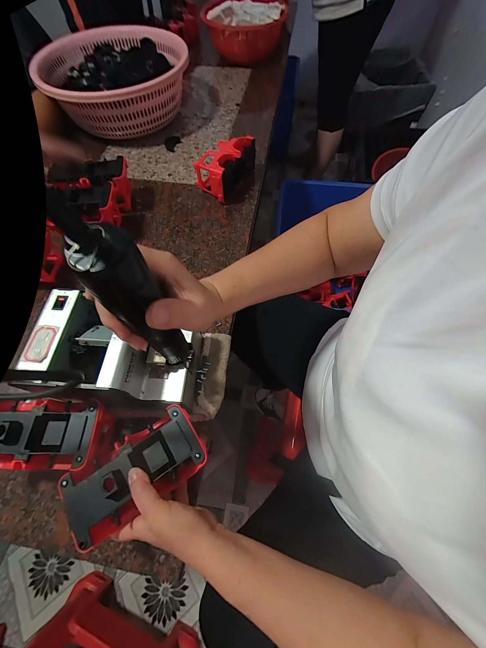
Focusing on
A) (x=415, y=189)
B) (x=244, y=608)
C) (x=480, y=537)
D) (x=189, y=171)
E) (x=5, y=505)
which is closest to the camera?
(x=480, y=537)

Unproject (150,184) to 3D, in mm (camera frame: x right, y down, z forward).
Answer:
(-233, -352, 647)

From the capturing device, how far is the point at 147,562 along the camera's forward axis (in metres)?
0.32

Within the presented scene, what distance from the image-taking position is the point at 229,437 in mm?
992

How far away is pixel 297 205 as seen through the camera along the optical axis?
3.492 feet

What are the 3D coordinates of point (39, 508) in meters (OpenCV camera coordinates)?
(-0.273, 0.248, 0.346)

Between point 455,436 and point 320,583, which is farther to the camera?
point 320,583

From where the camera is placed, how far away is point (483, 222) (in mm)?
152

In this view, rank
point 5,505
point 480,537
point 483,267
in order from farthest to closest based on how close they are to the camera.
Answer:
1. point 5,505
2. point 483,267
3. point 480,537

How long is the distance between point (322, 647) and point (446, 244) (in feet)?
1.09

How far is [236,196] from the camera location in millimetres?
615

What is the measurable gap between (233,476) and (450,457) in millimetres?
944

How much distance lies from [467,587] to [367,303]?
0.17 meters

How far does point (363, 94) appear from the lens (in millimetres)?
1352

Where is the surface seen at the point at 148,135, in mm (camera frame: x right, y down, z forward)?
(-262, -521, 710)

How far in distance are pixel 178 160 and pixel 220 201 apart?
0.678ft

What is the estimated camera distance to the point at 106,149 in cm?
71.9

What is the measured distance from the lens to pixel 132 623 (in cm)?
70.3

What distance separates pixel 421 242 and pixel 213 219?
48.7 centimetres

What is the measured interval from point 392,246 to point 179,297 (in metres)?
0.18

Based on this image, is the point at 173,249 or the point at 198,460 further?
the point at 173,249

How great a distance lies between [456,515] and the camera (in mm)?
138

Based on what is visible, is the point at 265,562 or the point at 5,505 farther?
the point at 5,505
